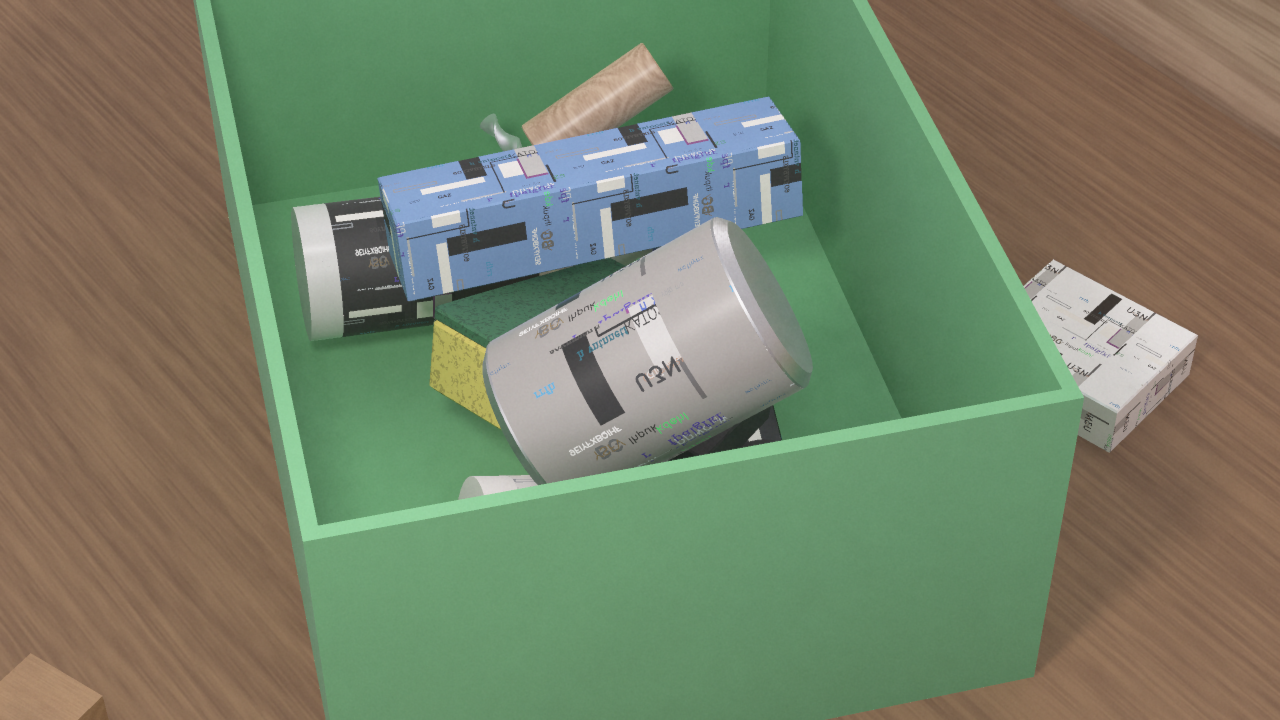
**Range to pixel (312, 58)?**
119.3 centimetres.

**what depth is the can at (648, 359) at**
88.3 centimetres.

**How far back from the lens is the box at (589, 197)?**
105.0 centimetres.

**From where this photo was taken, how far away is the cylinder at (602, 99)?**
111.4 centimetres.

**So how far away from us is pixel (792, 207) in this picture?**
108.3 centimetres.

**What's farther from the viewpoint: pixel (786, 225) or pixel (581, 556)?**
Pixel (786, 225).

